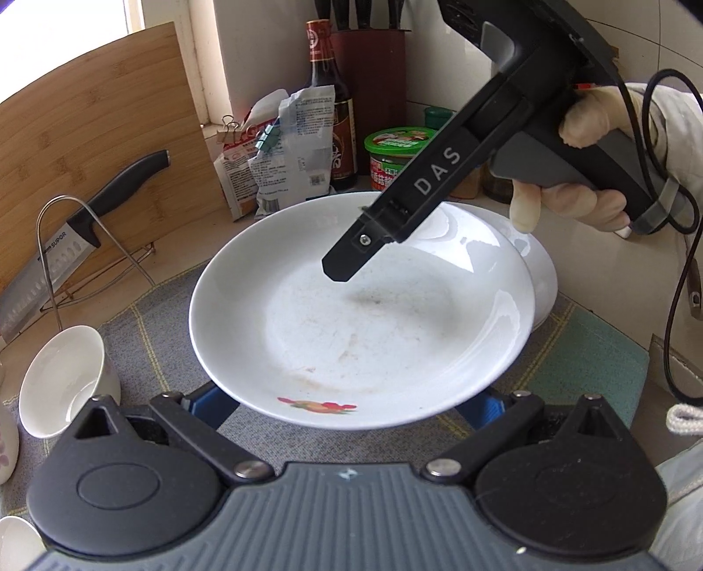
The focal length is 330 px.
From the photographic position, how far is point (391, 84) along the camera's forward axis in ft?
1.328

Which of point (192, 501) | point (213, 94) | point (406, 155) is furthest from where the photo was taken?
point (213, 94)

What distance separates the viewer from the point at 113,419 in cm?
6.9

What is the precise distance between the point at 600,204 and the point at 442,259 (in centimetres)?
10.2

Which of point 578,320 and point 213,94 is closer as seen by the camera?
point 578,320

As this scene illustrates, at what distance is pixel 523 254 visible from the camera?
0.284 meters

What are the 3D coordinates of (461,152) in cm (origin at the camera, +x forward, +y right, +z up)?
(10.3, 4.0, 5.0)

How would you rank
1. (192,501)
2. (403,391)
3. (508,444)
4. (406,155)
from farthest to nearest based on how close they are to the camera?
1. (406,155)
2. (403,391)
3. (508,444)
4. (192,501)

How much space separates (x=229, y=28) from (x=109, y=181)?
10.31 inches

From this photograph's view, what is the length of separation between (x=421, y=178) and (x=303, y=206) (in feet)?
0.411

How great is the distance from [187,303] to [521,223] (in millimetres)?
302

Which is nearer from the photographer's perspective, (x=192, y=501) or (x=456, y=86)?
(x=192, y=501)

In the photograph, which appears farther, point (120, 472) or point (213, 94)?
point (213, 94)

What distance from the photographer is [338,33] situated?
0.330m

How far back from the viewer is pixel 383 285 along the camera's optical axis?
186mm

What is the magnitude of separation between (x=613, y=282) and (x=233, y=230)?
469 mm

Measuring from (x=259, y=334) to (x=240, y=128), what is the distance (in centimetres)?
34.1

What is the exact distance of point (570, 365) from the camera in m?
0.221

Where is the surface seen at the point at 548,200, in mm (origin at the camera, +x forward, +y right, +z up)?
(152, 111, 52)

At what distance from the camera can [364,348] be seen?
0.513ft

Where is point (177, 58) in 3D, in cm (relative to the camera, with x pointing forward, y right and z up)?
(25.8, -19.3, 26.6)

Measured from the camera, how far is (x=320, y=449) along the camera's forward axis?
198 millimetres

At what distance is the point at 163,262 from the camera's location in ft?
1.193
